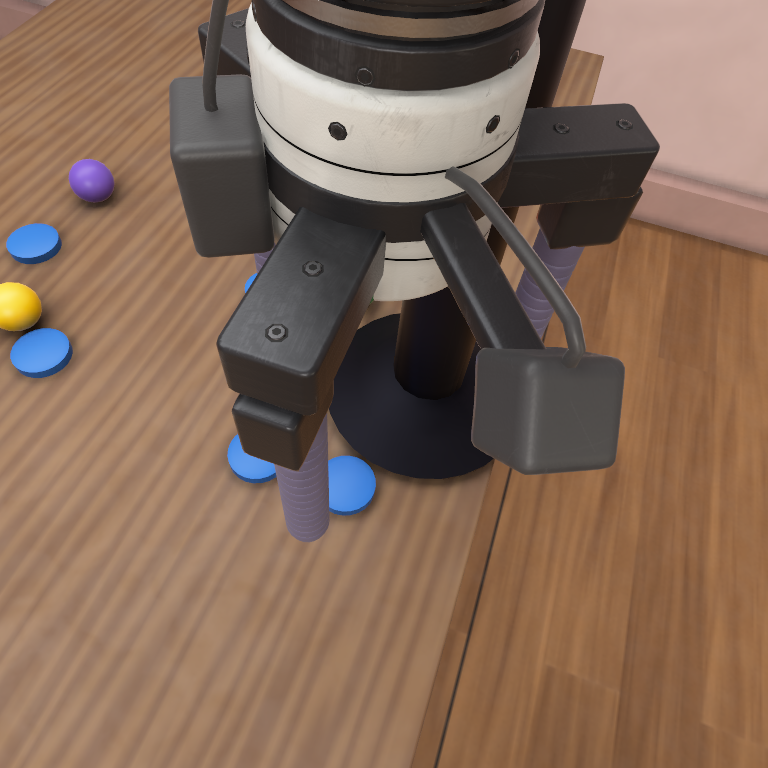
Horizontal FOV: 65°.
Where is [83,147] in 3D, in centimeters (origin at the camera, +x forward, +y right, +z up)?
(63.5, -31.5, 24.8)

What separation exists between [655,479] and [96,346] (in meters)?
1.180

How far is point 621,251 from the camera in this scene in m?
1.691

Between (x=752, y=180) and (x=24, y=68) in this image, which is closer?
(x=24, y=68)

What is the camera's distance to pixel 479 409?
134 millimetres

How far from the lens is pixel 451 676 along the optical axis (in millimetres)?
1070

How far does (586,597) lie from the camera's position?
1162 millimetres

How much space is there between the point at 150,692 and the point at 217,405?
0.667 ft

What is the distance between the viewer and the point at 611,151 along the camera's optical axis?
0.170 meters

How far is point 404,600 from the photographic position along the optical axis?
1.334 ft

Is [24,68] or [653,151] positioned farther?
[24,68]

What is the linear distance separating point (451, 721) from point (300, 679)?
2.565ft

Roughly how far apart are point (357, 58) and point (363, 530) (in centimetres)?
35.7

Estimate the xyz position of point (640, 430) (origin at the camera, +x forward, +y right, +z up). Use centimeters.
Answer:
(137.5, 58.3, -10.6)

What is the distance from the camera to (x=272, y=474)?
441mm

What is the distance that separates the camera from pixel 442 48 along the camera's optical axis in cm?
11.4

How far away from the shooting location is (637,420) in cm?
138.9

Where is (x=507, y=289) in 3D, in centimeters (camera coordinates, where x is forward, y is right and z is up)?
(13.8, 2.8, 2.1)

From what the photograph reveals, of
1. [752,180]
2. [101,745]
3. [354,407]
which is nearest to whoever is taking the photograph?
[101,745]

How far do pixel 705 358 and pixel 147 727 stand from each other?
4.934ft

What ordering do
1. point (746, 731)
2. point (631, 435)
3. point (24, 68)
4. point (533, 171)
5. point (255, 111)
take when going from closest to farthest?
1. point (255, 111)
2. point (533, 171)
3. point (24, 68)
4. point (746, 731)
5. point (631, 435)

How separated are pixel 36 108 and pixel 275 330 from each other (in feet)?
2.326

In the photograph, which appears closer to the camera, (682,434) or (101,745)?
(101,745)
